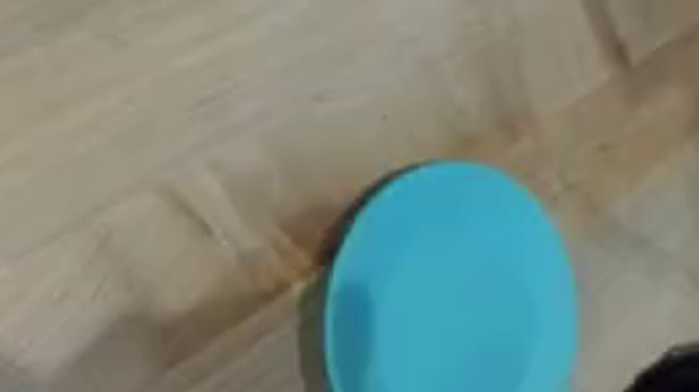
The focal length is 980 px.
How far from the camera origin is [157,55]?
0.29 metres

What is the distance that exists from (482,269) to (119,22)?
14.4 centimetres

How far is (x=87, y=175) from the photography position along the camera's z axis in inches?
10.99

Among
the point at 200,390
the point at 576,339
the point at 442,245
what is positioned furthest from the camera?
the point at 576,339

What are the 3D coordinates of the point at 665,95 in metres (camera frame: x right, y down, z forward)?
(0.140, -0.046, 0.426)

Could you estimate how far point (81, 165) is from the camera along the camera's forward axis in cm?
27.9

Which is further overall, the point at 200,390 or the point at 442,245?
the point at 442,245

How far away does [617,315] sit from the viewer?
1.303 feet

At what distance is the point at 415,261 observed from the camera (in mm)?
334

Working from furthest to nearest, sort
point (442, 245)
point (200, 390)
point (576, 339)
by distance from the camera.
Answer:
point (576, 339) > point (442, 245) > point (200, 390)

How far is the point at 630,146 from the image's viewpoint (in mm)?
409

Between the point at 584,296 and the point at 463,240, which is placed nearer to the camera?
the point at 463,240

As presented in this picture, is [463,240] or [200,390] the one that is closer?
[200,390]

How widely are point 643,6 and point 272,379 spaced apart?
0.24m

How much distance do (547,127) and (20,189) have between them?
0.20 m

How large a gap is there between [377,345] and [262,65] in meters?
0.10

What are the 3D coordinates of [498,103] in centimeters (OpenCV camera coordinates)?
(5.6, -3.5, 36.7)

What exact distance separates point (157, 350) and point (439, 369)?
0.326 feet

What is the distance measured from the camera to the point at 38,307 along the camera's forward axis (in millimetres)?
269

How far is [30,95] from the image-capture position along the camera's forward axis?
0.27 meters

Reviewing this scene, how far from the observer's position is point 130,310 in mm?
282

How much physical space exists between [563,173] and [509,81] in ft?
0.14

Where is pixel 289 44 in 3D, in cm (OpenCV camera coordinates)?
(-1.7, -4.6, 31.7)
